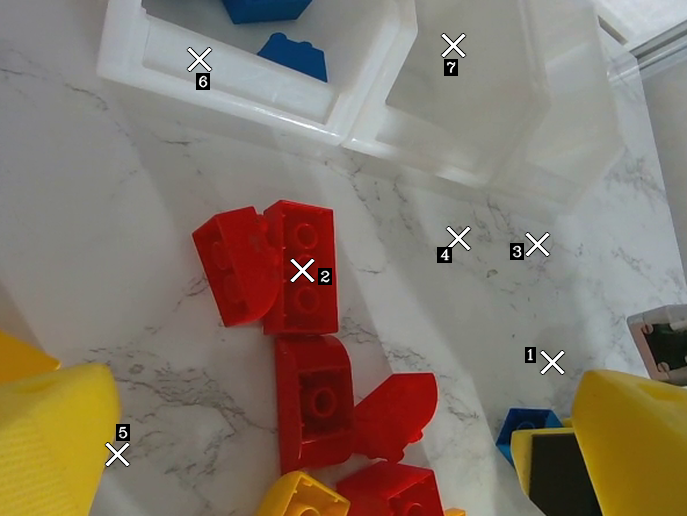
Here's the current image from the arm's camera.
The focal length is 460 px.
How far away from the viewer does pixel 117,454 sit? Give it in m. Roughly 0.18 meters.
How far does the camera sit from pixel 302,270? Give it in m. 0.22 meters.
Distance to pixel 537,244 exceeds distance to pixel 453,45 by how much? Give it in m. 0.05 meters behind.
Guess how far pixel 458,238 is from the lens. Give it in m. Approximately 0.33 meters.
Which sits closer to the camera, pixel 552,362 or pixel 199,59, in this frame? Going with pixel 199,59.
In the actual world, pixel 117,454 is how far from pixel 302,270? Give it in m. Roughly 0.11 meters.
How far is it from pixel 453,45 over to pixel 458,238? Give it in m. My estimate is 0.15 meters.
